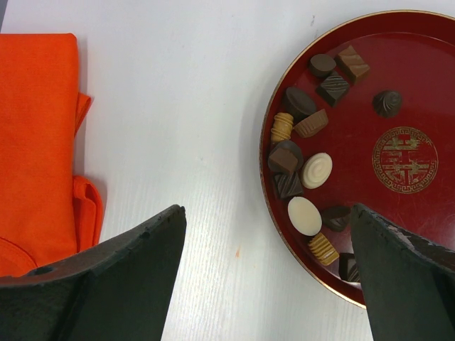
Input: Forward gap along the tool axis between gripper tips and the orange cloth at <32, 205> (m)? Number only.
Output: 0.078
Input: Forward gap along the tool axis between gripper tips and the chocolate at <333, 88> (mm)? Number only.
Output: 181
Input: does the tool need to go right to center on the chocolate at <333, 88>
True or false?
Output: True.
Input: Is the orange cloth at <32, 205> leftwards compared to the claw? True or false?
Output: True.
